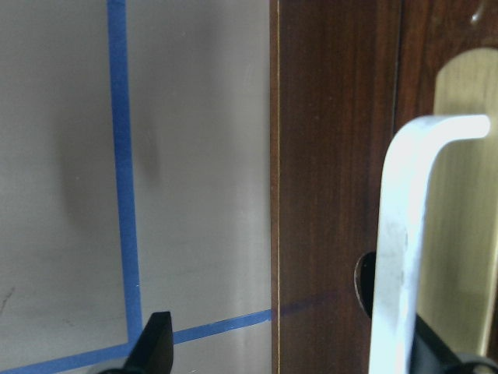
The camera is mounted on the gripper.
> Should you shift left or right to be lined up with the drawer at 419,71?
Hmm, right.
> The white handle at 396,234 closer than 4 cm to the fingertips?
no
